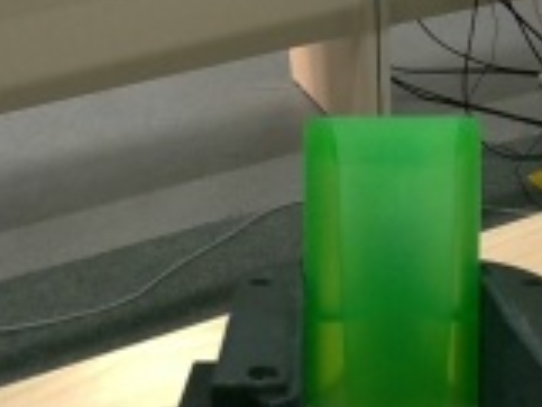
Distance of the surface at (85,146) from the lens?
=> 2.069 m
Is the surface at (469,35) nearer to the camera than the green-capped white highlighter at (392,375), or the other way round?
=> the green-capped white highlighter at (392,375)
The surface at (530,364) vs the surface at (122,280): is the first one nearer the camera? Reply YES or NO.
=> YES
